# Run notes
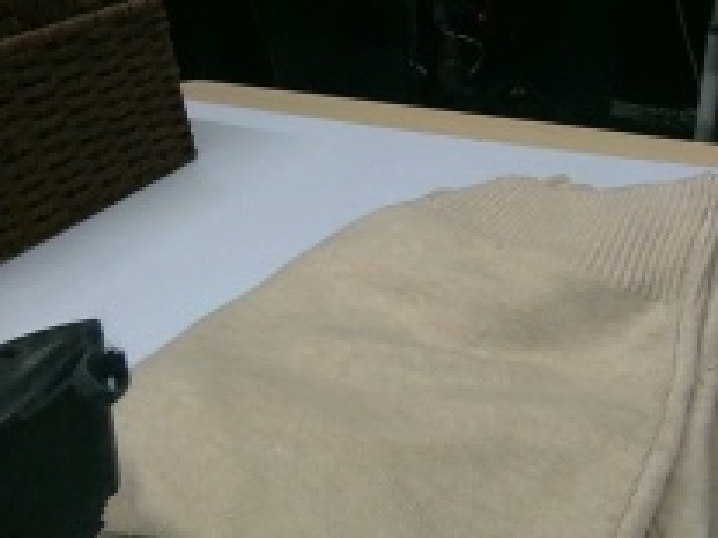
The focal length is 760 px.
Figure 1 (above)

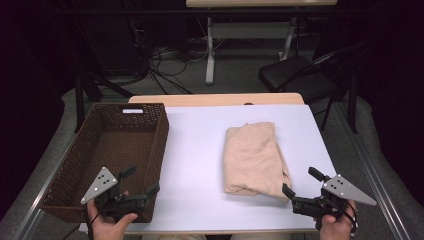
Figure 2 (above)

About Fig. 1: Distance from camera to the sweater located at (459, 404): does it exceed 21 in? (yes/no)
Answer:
No
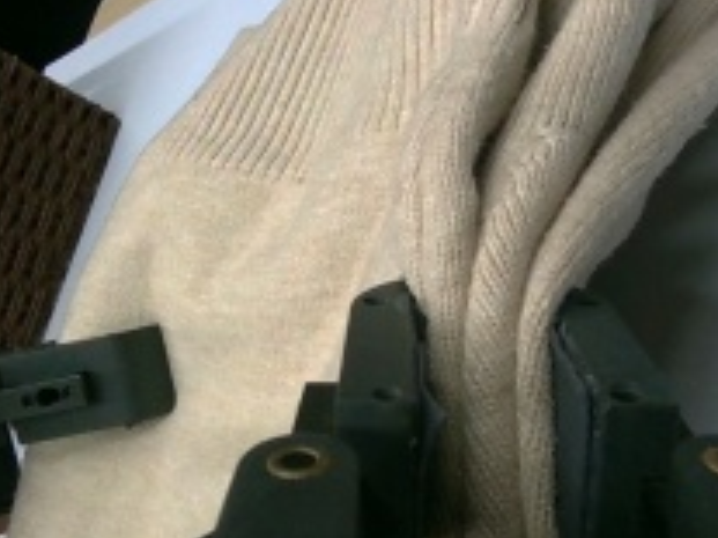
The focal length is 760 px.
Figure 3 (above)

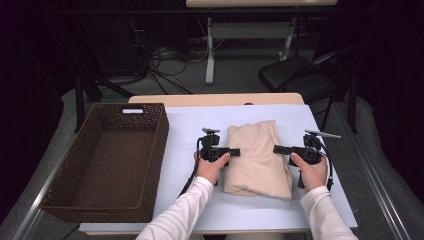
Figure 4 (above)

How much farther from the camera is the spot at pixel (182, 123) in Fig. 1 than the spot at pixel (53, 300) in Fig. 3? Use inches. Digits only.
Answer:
4.7
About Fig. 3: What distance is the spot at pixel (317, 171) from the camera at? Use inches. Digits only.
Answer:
7.5
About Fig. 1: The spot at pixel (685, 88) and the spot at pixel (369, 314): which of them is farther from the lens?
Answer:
spot at pixel (685, 88)
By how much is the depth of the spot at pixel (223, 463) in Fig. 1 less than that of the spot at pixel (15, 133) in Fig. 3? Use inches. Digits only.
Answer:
9.1
